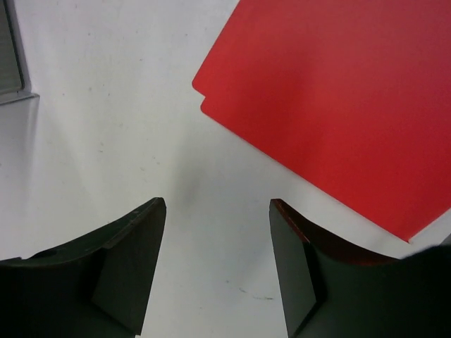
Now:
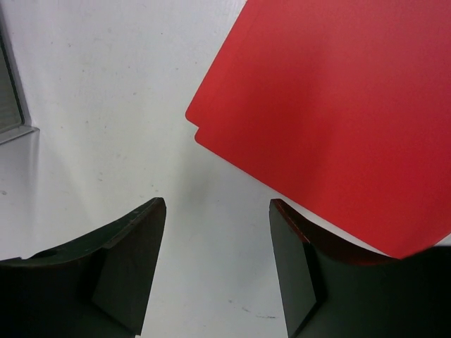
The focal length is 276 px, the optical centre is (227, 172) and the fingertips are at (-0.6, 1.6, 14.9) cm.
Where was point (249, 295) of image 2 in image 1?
[247, 275]
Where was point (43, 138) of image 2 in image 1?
[43, 105]
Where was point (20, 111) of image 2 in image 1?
[21, 74]
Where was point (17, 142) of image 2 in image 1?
[16, 106]
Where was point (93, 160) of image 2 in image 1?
[94, 129]
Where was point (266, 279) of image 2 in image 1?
[265, 261]
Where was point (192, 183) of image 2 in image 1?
[196, 156]
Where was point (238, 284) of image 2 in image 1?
[237, 263]
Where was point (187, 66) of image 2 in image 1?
[196, 32]
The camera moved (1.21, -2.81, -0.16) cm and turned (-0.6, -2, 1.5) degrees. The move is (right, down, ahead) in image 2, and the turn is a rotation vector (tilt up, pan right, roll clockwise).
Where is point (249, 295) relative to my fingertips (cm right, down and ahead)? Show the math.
Match in image 1: (247, 275)
Lens distortion: small
Corrected for the turn = (247, 275) rotated by (0.6, 2, -1.5) degrees = (259, 271)
Shift in y = 271 - 295 = -24 px
Pixels from centre = 271 - 172 = 99 px
Depth = (focal length * move down - pixels from centre * move ahead) / shift = (276 * (-2.81) - 99 * (-0.16)) / (-24) = (-775.56 - (-15.84)) / (-24) = -759.72 / (-24) = 31.7 cm
Right of the camera = (x - centre x) * depth / focal length = (249 - 227) * 31.7 / 276 = 2.5 cm
Down from the camera = (y - centre y) * depth / focal length = (295 - 172) * 31.7 / 276 = 14.1 cm
Offset = (right, down, depth) - fingertips = (2.5, 14.1, 31.7) - (-0.6, 1.6, 14.9) = (3.1, 12.5, 16.8) cm
Between the fingers? no
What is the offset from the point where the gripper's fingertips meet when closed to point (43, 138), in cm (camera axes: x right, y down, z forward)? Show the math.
Match in image 1: (43, 105)
Lens distortion: small
Corrected for the turn = (43, 105) rotated by (0.6, 2, -1.5) degrees = (54, 108)
Shift in y = 108 - 138 = -30 px
Pixels from centre = 108 - 172 = -64 px
Depth = (focal length * move down - pixels from centre * move ahead) / shift = (276 * (-2.81) - (-64) * (-0.16)) / (-30) = (-775.56 - 10.24) / (-30) = -785.8 / (-30) = 26.2 cm
Right of the camera: about -17.7 cm
Down from the camera: about -3.3 cm
Offset = (right, down, depth) - fingertips = (-17.7, -3.3, 26.2) - (-0.6, 1.6, 14.9) = (-17.1, -4.9, 11.3) cm
Between the fingers? no
